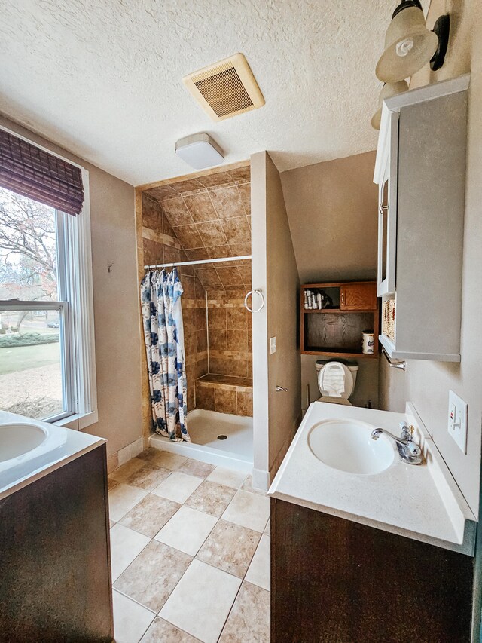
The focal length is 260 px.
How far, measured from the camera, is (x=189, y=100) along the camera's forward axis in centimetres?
138

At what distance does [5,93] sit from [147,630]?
104 inches

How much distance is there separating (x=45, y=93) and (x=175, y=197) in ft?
4.20

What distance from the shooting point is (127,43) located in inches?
42.5

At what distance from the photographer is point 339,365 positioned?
8.52 feet

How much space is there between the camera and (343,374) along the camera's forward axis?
102 inches

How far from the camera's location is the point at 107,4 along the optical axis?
93 centimetres

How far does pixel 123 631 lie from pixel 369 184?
299 centimetres

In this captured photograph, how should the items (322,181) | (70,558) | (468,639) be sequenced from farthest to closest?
(322,181), (70,558), (468,639)

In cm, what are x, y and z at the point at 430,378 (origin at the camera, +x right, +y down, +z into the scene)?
(73, 22, 99)

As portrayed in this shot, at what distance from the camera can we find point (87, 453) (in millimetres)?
978

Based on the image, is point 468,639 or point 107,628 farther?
point 107,628

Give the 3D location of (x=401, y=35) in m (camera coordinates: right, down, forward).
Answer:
(0.41, -0.73, 0.66)

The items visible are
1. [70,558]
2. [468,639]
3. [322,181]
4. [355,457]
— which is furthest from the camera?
[322,181]

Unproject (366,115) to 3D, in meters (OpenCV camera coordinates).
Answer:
(0.73, -1.19, 1.49)

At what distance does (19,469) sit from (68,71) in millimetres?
1692

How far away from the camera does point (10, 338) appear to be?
1.56 m

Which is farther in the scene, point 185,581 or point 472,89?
point 185,581

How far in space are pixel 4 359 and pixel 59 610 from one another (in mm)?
1276

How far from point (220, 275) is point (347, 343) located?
5.63ft

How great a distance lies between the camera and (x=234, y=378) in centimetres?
349

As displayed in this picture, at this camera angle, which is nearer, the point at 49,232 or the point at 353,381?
the point at 49,232

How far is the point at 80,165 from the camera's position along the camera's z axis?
1.91 meters
